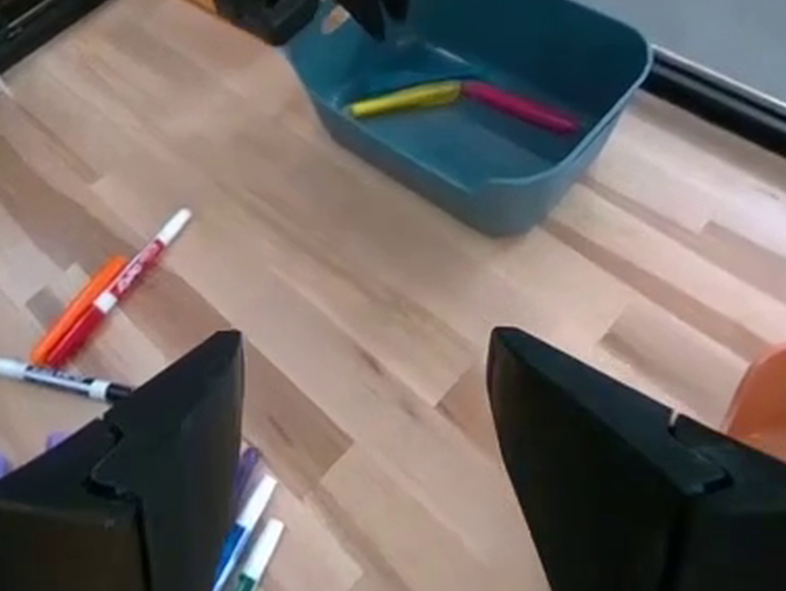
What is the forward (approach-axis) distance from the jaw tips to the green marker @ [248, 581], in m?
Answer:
0.164 m
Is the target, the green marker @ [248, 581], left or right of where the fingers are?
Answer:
Left
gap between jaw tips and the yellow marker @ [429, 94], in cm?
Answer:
40.5 cm
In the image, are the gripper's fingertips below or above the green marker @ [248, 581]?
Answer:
Above
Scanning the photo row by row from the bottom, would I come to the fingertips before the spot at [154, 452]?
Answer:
No
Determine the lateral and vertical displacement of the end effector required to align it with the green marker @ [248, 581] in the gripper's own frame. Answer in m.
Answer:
0.042 m left, 0.227 m down
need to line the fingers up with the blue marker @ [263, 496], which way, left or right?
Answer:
Left
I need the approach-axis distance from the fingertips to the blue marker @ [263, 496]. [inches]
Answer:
7.7 in
